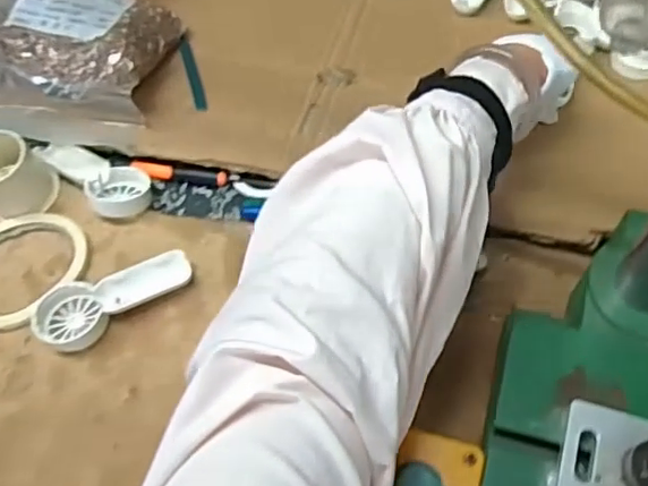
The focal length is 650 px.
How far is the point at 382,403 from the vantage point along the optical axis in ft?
0.870

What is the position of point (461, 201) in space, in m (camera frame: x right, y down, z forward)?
(0.072, -0.022, 0.336)

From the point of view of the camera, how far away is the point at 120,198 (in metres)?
0.533

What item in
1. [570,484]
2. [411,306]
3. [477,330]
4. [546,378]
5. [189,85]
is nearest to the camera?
[411,306]

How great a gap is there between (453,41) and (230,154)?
0.236 metres

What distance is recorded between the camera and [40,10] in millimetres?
577

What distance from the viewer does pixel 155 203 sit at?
53.9 centimetres

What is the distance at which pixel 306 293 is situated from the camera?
0.279 metres

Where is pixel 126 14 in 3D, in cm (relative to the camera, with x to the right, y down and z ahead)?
(-16.5, -19.2, 57.1)

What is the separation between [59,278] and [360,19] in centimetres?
35.4

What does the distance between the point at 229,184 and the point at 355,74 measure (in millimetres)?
153

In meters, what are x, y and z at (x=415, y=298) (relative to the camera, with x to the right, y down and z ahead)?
(0.043, 0.026, 0.302)

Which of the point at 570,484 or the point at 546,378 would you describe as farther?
the point at 546,378

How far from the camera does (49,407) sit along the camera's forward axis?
0.462 m

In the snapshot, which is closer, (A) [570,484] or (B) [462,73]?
(A) [570,484]

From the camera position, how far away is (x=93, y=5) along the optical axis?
1.906 ft

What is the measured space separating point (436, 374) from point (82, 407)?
24.6 cm

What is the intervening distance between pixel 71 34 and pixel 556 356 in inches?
18.06

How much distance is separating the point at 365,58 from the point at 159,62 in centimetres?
18.0

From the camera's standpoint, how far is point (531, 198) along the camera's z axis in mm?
502

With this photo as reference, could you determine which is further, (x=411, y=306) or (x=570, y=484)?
(x=570, y=484)

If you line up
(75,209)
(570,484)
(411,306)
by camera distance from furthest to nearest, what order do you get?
1. (75,209)
2. (570,484)
3. (411,306)

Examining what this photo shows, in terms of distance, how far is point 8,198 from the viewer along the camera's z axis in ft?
1.791
